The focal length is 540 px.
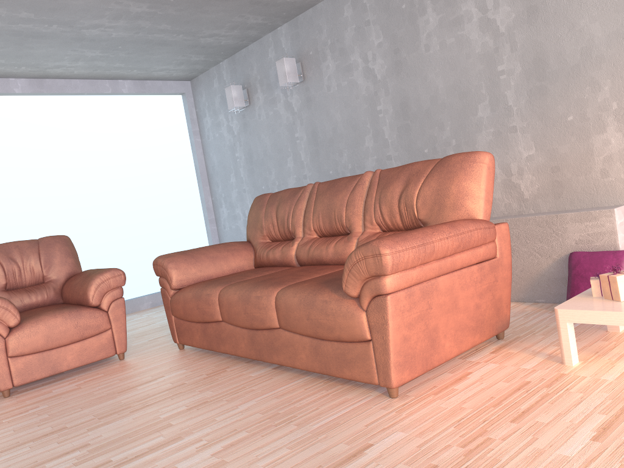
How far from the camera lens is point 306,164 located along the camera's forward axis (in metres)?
5.00

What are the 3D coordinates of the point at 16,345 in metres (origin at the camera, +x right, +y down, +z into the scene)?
(-1.76, 0.66, 3.22)

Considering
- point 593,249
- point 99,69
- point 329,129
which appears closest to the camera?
point 593,249

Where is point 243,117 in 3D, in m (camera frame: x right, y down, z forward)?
(-0.72, -1.21, 5.64)

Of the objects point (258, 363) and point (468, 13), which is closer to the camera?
point (258, 363)

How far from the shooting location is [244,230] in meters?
5.99

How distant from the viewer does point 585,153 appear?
3117mm

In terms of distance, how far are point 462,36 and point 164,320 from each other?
3425mm

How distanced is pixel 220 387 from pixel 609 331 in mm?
1900

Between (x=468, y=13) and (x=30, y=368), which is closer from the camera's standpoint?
(x=30, y=368)

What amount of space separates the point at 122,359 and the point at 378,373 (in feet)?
7.05

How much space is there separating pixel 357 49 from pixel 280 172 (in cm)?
150

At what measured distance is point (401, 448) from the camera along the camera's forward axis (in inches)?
69.4

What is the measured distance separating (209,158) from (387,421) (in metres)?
4.80

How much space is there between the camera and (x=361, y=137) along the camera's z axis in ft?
14.5

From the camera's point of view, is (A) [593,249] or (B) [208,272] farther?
(B) [208,272]

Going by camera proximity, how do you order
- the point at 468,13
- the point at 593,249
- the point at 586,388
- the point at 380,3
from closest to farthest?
the point at 586,388, the point at 593,249, the point at 468,13, the point at 380,3

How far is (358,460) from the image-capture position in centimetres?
174

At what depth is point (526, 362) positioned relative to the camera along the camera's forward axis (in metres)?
2.35

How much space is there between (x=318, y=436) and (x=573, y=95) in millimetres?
2426

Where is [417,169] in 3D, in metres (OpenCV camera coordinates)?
(0.56, -0.35, 2.89)

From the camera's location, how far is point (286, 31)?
4900mm

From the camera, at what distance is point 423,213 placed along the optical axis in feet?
9.05
